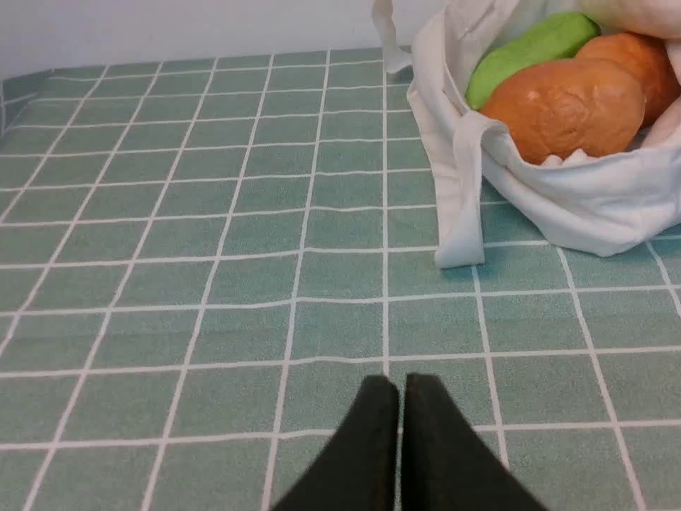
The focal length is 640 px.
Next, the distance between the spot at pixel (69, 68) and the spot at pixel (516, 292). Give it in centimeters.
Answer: 44.0
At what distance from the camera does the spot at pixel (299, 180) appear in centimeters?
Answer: 40.9
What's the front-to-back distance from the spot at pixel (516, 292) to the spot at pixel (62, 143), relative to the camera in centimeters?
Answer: 15.4
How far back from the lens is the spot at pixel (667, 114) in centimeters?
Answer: 35.4
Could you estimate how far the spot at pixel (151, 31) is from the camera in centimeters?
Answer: 54.5
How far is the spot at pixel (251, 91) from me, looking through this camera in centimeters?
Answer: 50.6
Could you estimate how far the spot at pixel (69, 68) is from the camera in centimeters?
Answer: 56.5
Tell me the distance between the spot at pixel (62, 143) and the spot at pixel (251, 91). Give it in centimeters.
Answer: 14.0
